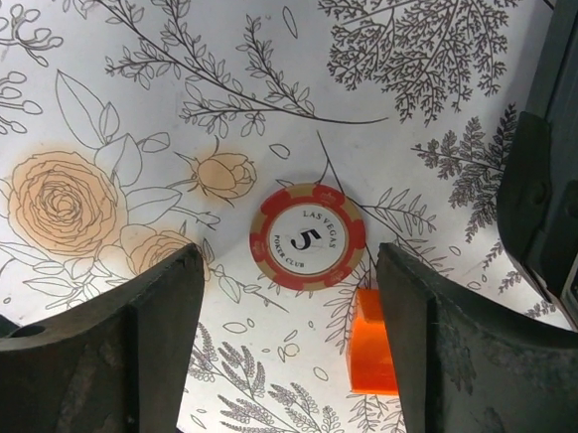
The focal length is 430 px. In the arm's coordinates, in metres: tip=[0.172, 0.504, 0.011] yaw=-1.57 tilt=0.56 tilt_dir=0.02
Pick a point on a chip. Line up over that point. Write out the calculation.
Chip: pixel (307, 229)
Going straight down, the gripper lands at: (289, 249)
Gap right in the picture ≈ 0.006 m
Gap up in the picture ≈ 0.008 m
Picture right, in the arm's axes = (cos(yaw), sin(yaw)) = (cos(-1.57), sin(-1.57)) = (0.001, -1.000)
Picture up, in the arm's axes = (-sin(yaw), cos(yaw)) = (1.000, 0.001)
Move = gap right × picture right + gap up × picture up = 0.006 × (0.001, -1.000) + 0.008 × (1.000, 0.001) = (0.008, -0.006) m
Target = tip + move = (0.172, 0.504) + (0.008, -0.006) = (0.180, 0.498) m
Distance to move = √(0.008² + (-0.006)²) = 0.010 m
Lined up to begin with (within 0.02 m)? 0.010 < 0.02, so yes
